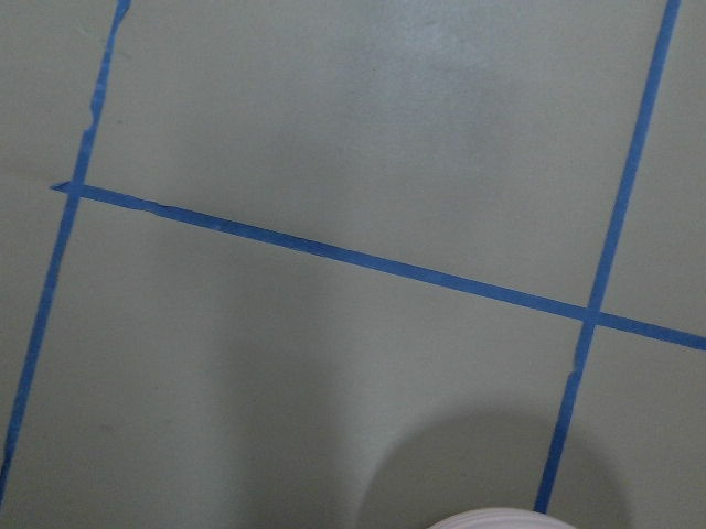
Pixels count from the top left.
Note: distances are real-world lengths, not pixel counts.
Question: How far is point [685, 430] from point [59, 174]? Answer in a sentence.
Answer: The distance from point [685, 430] to point [59, 174] is 51 cm.

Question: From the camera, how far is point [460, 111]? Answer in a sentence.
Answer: Point [460, 111] sits 38 cm from the camera.

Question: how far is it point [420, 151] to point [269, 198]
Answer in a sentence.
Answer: Point [269, 198] lies at a distance from point [420, 151] of about 12 cm.

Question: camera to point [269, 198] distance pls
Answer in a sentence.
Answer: Relative to the camera, point [269, 198] sits at a depth of 39 cm.

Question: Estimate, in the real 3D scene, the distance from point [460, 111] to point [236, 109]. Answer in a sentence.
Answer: The distance separating point [460, 111] and point [236, 109] is roughly 17 cm.

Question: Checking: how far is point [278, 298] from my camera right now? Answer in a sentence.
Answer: From where the picture was taken, point [278, 298] is about 39 cm away.

